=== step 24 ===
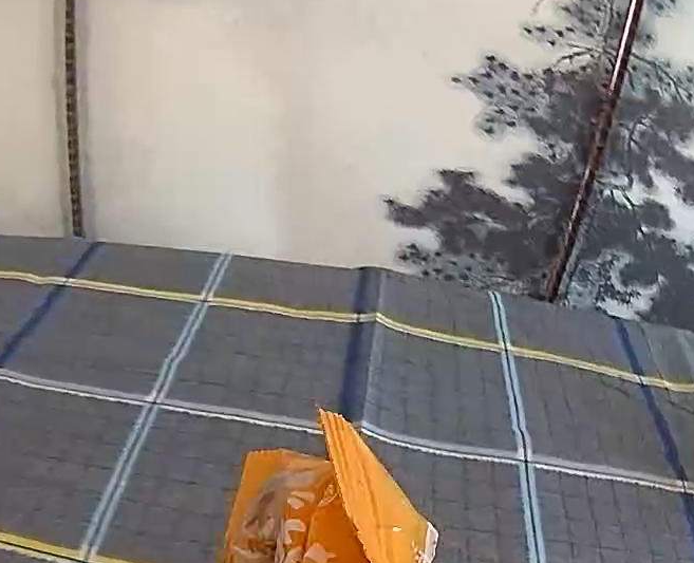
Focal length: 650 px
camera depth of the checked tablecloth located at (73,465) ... 294 mm
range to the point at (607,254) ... 628 mm
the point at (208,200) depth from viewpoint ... 638 mm
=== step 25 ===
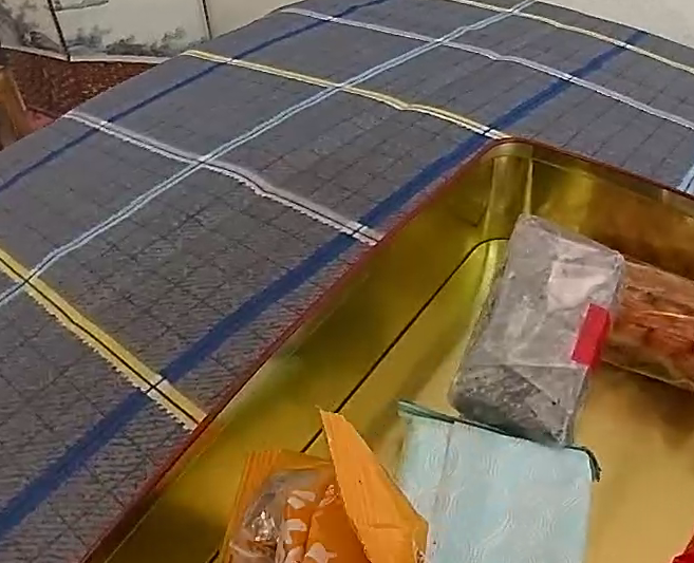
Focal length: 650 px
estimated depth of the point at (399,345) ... 223 mm
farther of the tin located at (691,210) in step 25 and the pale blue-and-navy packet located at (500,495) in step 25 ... the tin
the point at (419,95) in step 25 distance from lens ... 381 mm
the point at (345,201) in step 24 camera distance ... 627 mm
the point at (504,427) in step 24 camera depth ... 363 mm
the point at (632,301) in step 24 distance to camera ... 655 mm
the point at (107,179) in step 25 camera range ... 335 mm
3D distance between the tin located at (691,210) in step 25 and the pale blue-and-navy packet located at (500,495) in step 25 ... 126 mm
